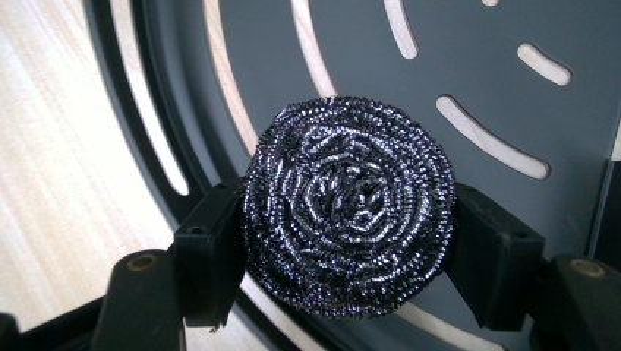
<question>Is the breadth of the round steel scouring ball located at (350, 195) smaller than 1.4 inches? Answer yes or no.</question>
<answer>No.</answer>
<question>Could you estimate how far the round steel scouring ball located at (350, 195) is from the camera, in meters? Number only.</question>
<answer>0.067</answer>
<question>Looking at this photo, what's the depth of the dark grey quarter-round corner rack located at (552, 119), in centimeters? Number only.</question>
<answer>13.7</answer>
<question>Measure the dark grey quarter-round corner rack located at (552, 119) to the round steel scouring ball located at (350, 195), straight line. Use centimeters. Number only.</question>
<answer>12.3</answer>
